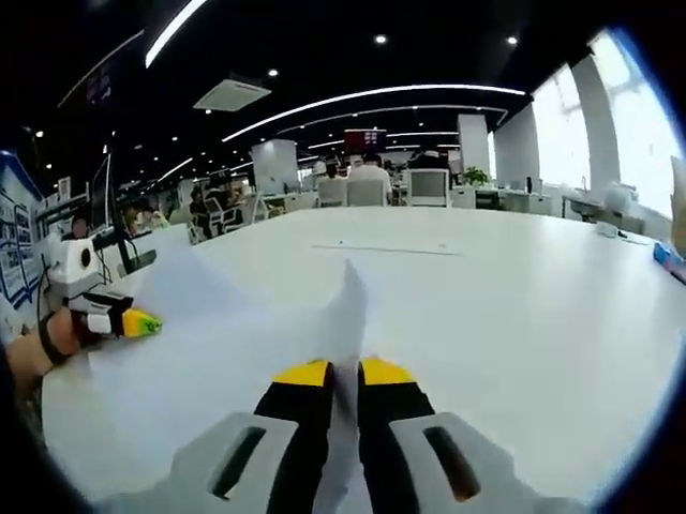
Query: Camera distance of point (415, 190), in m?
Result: 2.20
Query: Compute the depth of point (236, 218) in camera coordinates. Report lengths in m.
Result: 3.92
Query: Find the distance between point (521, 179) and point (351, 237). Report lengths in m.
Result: 5.28
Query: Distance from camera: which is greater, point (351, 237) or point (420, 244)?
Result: point (351, 237)
